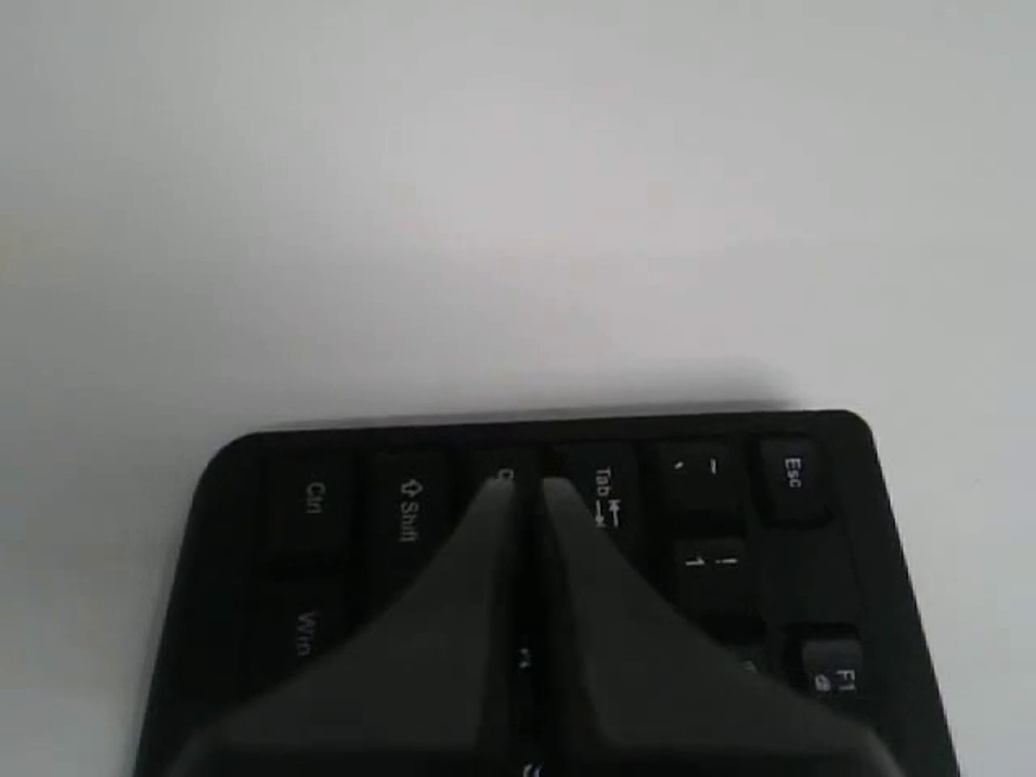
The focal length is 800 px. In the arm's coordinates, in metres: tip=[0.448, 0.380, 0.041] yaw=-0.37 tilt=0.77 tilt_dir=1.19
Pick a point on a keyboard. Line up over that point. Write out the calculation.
Keyboard: pixel (753, 517)
Where the gripper would land: (513, 615)
Gap right in the picture ≈ 0.046 m
Gap up in the picture ≈ 0.018 m
Picture right, in the arm's axes = (cos(yaw), sin(yaw)) = (cos(-0.37), sin(-0.37)) = (0.932, -0.362)
Picture up, in the arm's axes = (-sin(yaw), cos(yaw)) = (0.362, 0.932)
Move = gap right · picture right + gap up · picture up = 0.046 · (0.932, -0.362) + 0.018 · (0.362, 0.932) = (0.049, 0.000) m
Target = tip + move = (0.448, 0.380) + (0.049, 0.000) = (0.497, 0.380) m
Distance to move = √(0.049² + 0.000²) = 0.049 m
Already lined up (within 0.02 m)? 0.049 ≥ 0.02, so no
